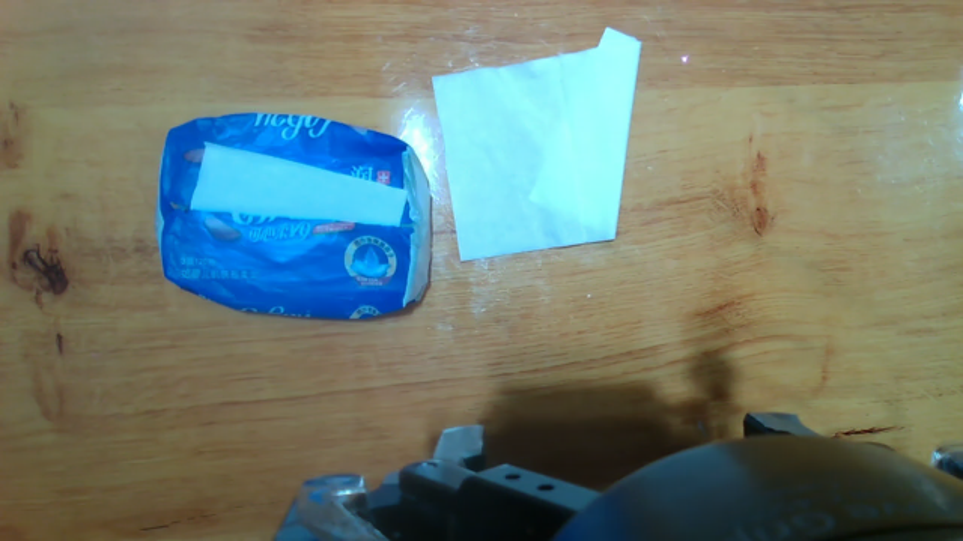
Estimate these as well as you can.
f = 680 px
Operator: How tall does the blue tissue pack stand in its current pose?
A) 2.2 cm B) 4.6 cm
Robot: B) 4.6 cm
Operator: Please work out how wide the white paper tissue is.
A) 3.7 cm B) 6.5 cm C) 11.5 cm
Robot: C) 11.5 cm
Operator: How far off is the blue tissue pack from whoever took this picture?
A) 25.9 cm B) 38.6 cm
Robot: B) 38.6 cm
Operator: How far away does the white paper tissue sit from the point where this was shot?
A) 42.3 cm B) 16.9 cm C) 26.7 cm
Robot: A) 42.3 cm
